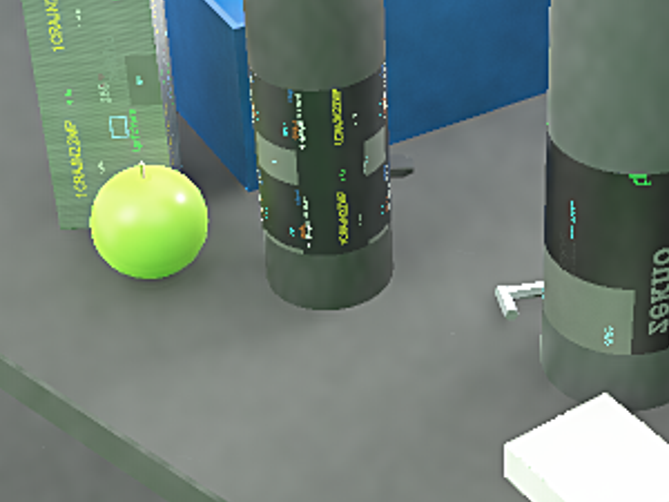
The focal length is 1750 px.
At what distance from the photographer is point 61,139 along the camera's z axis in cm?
105.5

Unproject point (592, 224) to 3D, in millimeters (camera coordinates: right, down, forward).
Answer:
(129, -13, 872)

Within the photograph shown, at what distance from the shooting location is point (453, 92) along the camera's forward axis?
115.8 centimetres

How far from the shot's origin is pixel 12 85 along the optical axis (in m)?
1.238

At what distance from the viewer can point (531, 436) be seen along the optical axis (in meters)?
0.894

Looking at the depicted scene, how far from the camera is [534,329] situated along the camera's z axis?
39.26 inches

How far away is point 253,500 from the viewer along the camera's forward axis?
900 mm

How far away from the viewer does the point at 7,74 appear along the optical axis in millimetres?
1250

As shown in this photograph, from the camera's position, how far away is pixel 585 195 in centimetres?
86.4
